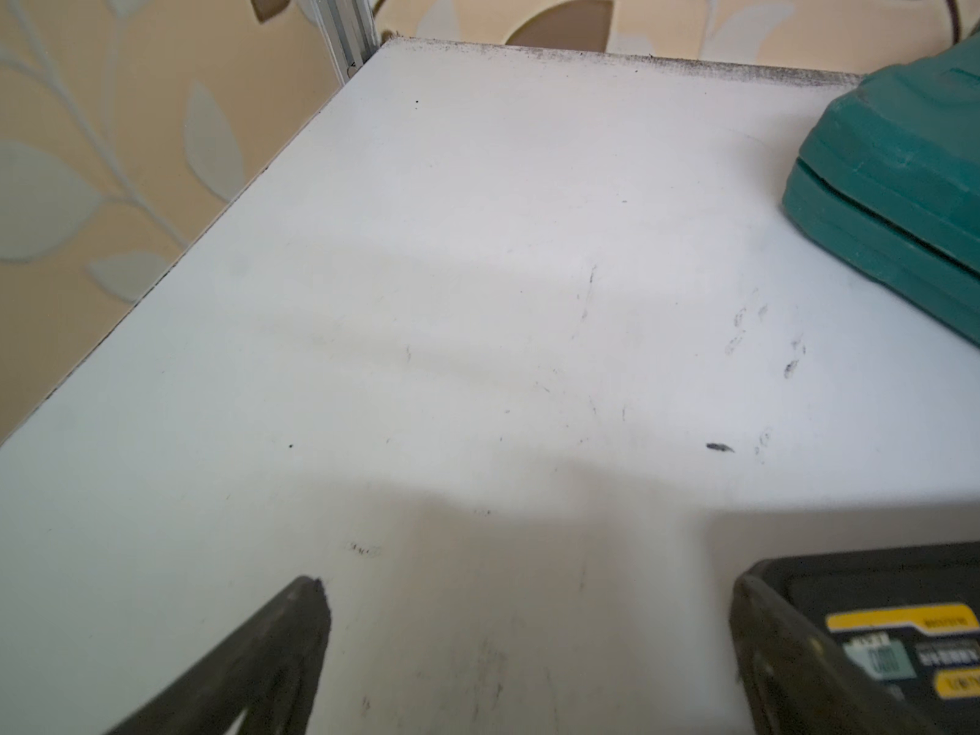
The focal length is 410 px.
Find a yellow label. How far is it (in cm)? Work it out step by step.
Pixel: (947, 618)
Opposite edges: (828, 628), (975, 617)
Size in pixels = √((975 - 828)² + (628 - 617)²) = 147 px
Physical size ≈ 3.8 cm
Depth = focal length · physical size / size in pixels = 410 · 3.8 / 147 = 10.6 cm
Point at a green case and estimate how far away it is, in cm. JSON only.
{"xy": [951, 182], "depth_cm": 15.6}
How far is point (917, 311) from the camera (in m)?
0.188
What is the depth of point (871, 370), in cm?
17.3
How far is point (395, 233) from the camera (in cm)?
22.9
